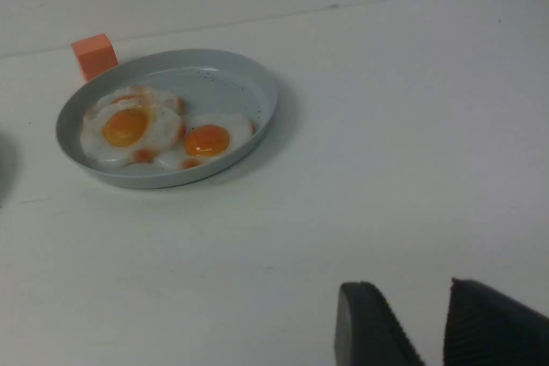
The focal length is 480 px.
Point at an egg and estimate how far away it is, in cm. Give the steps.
Location: (126, 131)
Opposite edges: (80, 140), (184, 123)
Apparent size = sqrt((184 - 80)**2 + (140 - 123)**2) = 105 px
True size ~ 9.2 cm
Depth = focal length * true size / apparent size = 480 * 9.2 / 105 = 42.1 cm
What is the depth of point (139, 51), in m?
0.537
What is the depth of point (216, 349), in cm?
26.3
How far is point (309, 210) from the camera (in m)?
0.326
